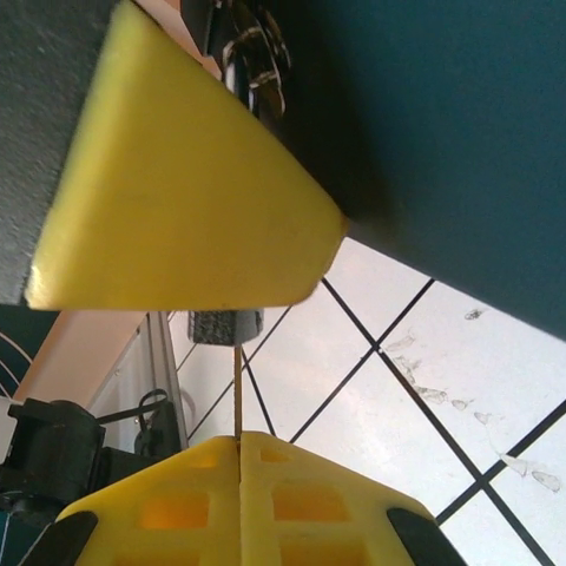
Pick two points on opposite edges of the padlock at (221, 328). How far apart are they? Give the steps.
Actual size ≈ 1.3 cm
Opposite edges: (187, 330), (262, 327)
Size in pixels = √((262 − 187)² + (330 − 327)²) = 75 px
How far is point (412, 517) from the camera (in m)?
0.060
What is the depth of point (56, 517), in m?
0.352
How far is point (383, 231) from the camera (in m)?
0.074
